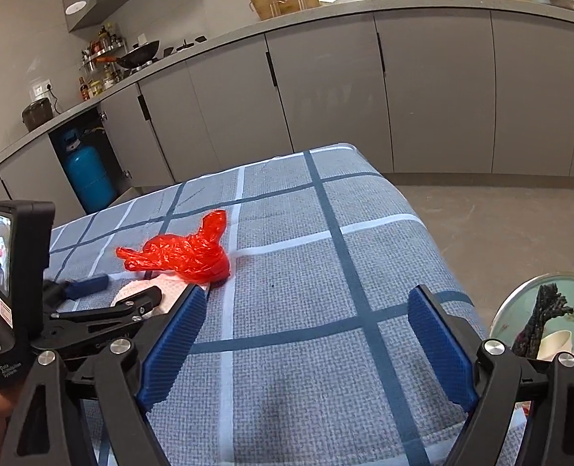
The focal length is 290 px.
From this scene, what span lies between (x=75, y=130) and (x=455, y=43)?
7.004 ft

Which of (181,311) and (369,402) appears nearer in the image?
(181,311)

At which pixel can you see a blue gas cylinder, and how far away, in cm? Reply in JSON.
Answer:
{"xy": [88, 175], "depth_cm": 155.5}

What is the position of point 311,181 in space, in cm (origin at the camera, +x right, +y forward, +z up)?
(3.1, 36.6, 6.5)

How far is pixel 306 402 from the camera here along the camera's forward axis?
0.16 m

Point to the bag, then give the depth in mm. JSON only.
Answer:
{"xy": [185, 253], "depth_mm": 245}

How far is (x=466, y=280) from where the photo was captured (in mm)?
726

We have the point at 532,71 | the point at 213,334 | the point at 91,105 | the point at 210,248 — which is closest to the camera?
the point at 213,334

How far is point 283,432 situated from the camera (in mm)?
142

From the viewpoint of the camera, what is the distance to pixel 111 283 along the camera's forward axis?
0.29 meters

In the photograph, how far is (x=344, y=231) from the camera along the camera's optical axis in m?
0.27

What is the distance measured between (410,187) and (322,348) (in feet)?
3.65

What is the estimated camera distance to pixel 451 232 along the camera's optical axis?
0.89 meters

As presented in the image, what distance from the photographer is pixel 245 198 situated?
14.70 inches

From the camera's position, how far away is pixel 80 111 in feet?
4.41

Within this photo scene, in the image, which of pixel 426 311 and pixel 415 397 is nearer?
pixel 426 311

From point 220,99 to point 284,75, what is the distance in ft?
1.10

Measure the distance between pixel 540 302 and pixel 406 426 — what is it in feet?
0.81

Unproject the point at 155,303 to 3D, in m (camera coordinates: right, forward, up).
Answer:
(-0.114, 0.229, -0.062)
